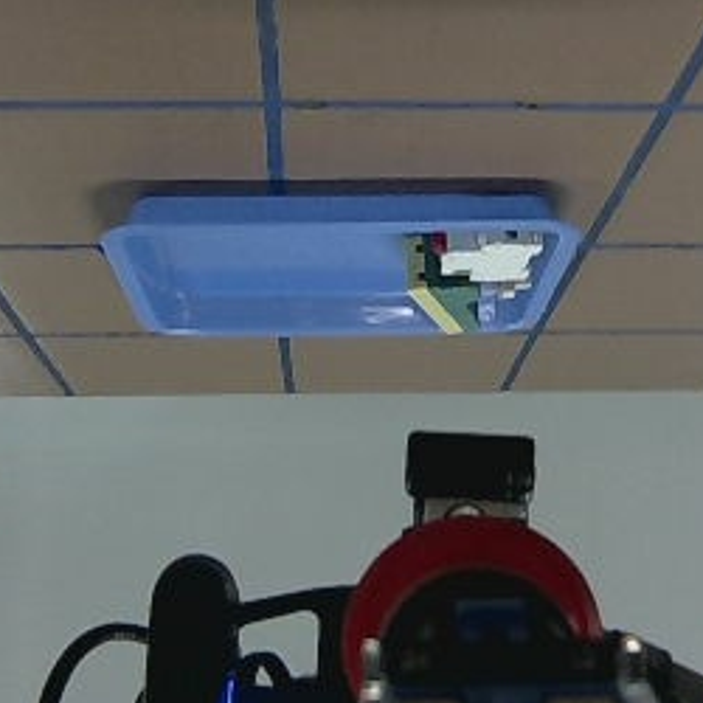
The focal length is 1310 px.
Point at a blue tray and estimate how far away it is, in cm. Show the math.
Position in the image: (302, 265)
Edge pixels: (113, 265), (566, 265)
Apparent span = 566 - 113 = 453 px
Actual span: about 33.1 cm
Distance = focal length * actual span / apparent span = 1310 * 33.1 / 453 = 95.7 cm
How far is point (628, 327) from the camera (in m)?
1.23
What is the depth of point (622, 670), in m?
0.15
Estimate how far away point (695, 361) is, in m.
1.36
